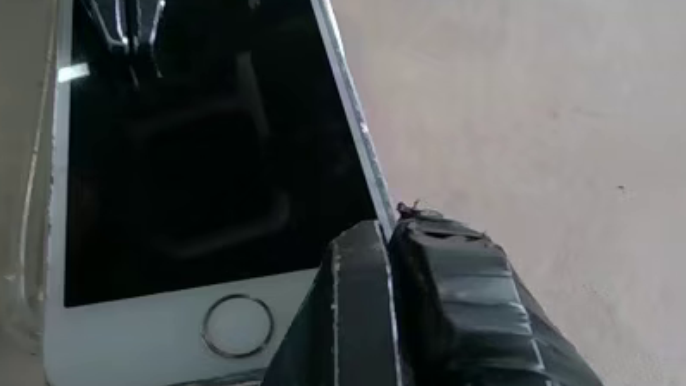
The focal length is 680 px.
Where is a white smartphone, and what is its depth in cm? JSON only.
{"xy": [200, 195], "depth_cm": 11.6}
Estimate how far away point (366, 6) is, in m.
0.166
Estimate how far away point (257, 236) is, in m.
0.113
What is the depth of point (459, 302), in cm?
6.8
